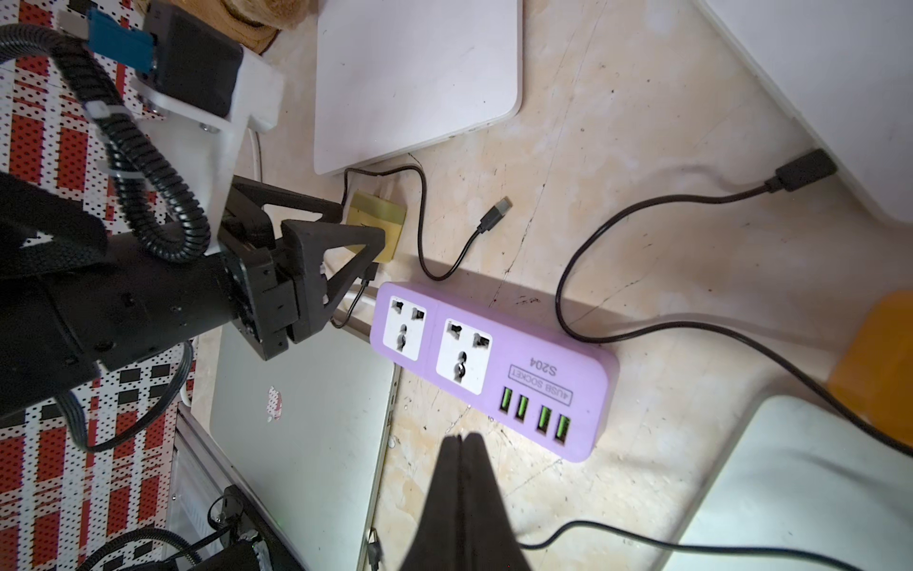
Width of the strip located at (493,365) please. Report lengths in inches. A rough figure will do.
That'd be about 3 in.

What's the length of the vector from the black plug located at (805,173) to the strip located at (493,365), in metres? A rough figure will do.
Best guess: 0.15 m.

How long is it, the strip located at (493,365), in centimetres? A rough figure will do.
around 15 cm

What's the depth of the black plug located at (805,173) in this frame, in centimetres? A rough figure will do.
13 cm.

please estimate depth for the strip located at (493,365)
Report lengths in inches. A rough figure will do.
Depth: 7 in.

